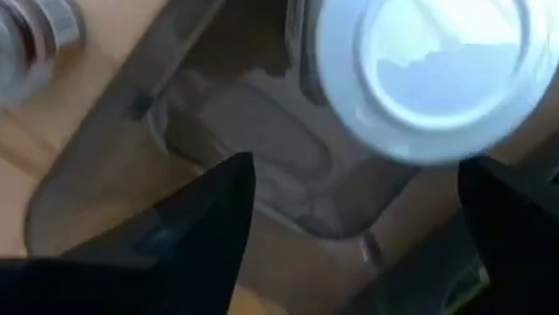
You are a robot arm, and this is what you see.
how far left-right is the white-capped jar at x=441, y=30 relative to the hand
[m] No need to be exact.
-> Right 0.01 m
